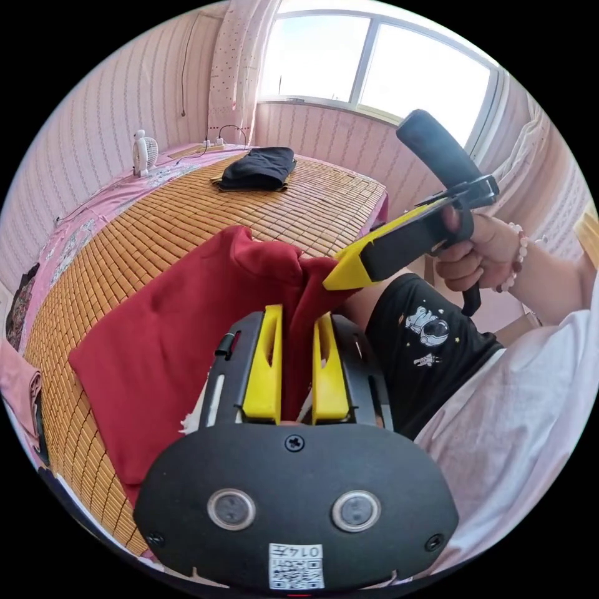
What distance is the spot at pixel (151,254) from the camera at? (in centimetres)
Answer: Maybe 32.2cm.
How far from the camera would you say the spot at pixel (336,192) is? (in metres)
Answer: It's 0.567m away.
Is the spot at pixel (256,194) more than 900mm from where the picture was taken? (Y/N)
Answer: N.
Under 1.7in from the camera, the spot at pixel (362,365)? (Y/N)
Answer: N.
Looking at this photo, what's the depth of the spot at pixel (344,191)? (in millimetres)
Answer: 588mm from the camera.
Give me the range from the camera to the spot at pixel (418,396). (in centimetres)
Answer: It's about 17.4cm away.
